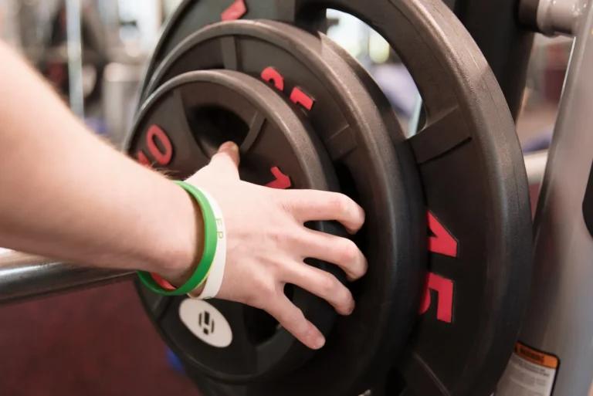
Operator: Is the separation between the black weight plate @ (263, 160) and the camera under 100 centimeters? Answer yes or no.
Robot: yes
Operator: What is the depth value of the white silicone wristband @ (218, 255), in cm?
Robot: 55.0
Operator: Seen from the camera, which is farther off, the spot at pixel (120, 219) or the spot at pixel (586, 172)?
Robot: spot at pixel (586, 172)
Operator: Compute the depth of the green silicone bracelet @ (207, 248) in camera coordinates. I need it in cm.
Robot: 54.3
